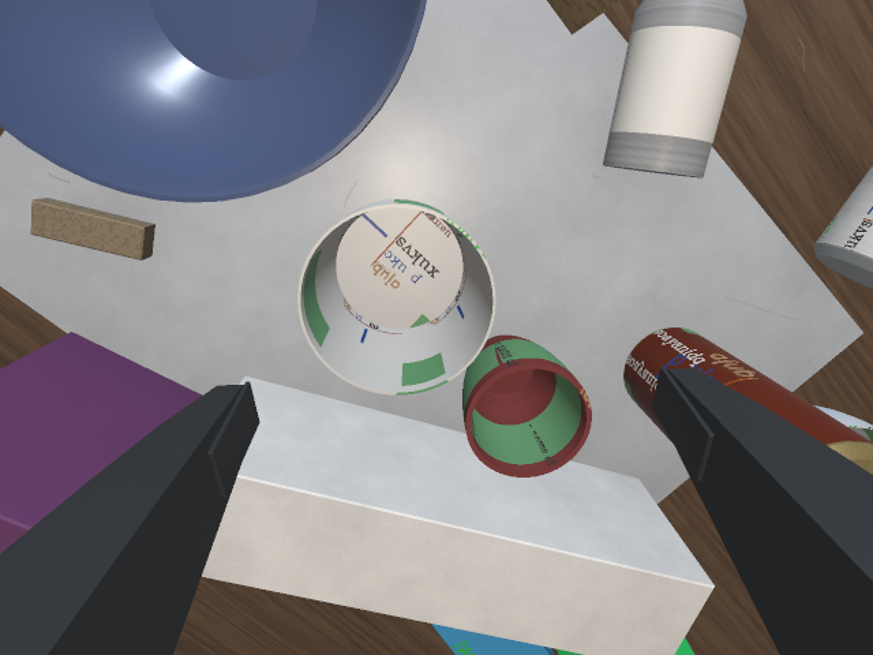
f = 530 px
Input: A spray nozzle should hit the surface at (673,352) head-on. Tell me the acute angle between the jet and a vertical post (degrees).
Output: 90
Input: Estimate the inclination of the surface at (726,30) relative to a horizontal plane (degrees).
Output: 19
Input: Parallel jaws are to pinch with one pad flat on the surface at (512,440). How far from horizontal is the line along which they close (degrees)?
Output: 6
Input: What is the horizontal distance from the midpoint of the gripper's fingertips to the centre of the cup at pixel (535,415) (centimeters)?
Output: 7.7
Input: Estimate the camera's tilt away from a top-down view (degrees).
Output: 19
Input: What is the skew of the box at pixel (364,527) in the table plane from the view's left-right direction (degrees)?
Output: 18
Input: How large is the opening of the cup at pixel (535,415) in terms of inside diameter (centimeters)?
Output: 5.3
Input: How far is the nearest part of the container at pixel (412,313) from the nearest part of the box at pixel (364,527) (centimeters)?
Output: 4.7
